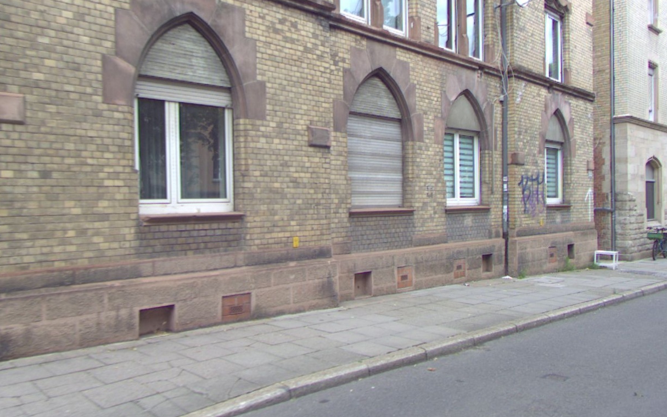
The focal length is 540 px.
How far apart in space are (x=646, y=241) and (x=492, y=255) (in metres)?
10.3

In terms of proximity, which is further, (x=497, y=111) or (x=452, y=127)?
(x=497, y=111)

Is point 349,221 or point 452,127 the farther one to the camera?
point 452,127

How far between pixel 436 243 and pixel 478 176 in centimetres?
265

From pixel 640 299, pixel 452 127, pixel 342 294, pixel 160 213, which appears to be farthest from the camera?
pixel 452 127

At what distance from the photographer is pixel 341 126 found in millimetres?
9372

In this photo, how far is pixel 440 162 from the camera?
1168cm

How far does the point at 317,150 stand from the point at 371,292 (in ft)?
9.36

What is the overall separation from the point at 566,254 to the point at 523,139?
3.66m

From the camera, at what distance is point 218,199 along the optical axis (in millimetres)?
7433

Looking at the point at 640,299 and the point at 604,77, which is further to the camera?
the point at 604,77

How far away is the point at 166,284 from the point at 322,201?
303cm

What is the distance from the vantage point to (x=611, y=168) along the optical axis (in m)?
20.2

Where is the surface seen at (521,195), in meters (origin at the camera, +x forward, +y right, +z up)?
(14.40, 4.59, 0.31)

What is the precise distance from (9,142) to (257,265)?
3599mm

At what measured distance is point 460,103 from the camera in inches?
492

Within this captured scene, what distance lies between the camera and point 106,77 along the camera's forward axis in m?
5.95

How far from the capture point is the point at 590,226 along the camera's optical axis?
17.1 metres

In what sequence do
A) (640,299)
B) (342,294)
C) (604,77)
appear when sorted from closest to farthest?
(342,294) < (640,299) < (604,77)

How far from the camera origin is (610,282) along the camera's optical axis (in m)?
12.9

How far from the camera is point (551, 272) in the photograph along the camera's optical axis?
14.6m

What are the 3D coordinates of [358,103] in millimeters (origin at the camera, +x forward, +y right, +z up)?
(9933, 420, 1802)

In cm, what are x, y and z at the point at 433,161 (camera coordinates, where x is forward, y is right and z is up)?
(1153, 200, 93)
